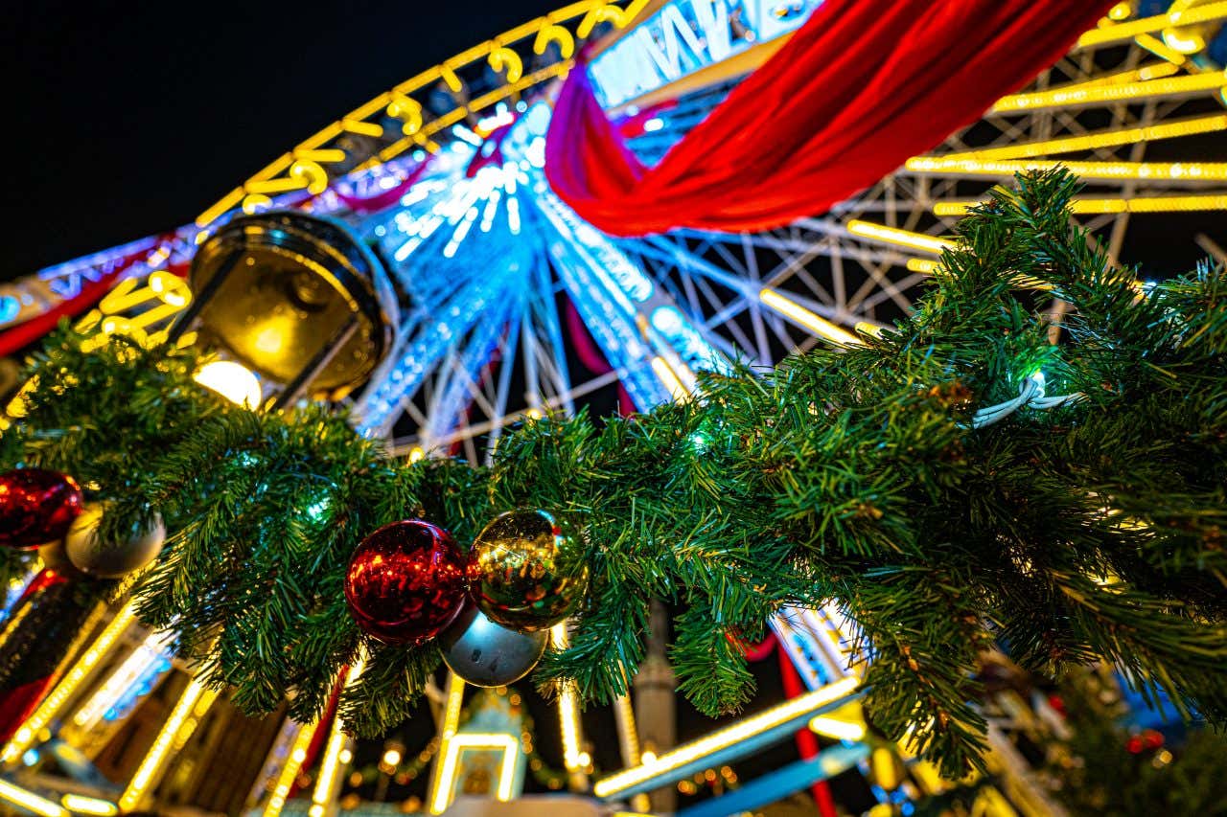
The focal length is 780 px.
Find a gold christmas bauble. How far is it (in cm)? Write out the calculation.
Pixel: (525, 571)
Opposite edges: (492, 521), (560, 621)
Size in the image = sqrt((560 - 492)^2 + (621 - 521)^2) = 121 px
True size ≈ 7.8 cm
Depth = focal length * true size / size in the image = 780 * 7.8 / 121 = 50.3 cm
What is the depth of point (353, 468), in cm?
65.7
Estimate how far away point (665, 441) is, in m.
0.583
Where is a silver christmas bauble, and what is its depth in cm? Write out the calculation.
Pixel: (489, 649)
Opposite edges: (438, 639), (540, 659)
Size in the image = sqrt((540 - 438)^2 + (659 - 639)^2) = 104 px
True size ≈ 7.6 cm
Depth = focal length * true size / size in the image = 780 * 7.6 / 104 = 57.0 cm
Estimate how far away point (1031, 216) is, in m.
0.519
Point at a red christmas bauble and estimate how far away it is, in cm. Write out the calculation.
Pixel: (405, 581)
Opposite edges: (372, 636), (439, 528)
Size in the image = sqrt((439 - 372)^2 + (636 - 528)^2) = 127 px
True size ≈ 8.6 cm
Depth = focal length * true size / size in the image = 780 * 8.6 / 127 = 52.8 cm
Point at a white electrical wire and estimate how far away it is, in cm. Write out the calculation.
Pixel: (1024, 398)
Opposite edges: (972, 419), (1080, 392)
Size in the image = sqrt((1080 - 972)^2 + (419 - 392)^2) = 111 px
True size ≈ 7.0 cm
Depth = focal length * true size / size in the image = 780 * 7.0 / 111 = 49.2 cm
